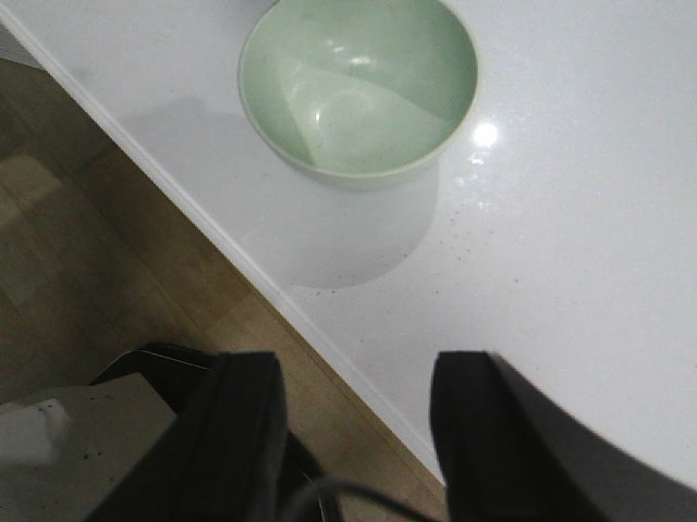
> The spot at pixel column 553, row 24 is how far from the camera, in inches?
14.8 in
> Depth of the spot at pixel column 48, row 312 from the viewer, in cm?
129.0 cm
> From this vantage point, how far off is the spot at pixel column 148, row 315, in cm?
127.4 cm
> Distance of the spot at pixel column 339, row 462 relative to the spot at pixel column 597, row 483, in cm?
112.0 cm
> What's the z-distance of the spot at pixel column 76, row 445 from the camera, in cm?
66.4 cm
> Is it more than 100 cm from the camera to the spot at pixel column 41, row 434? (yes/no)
no
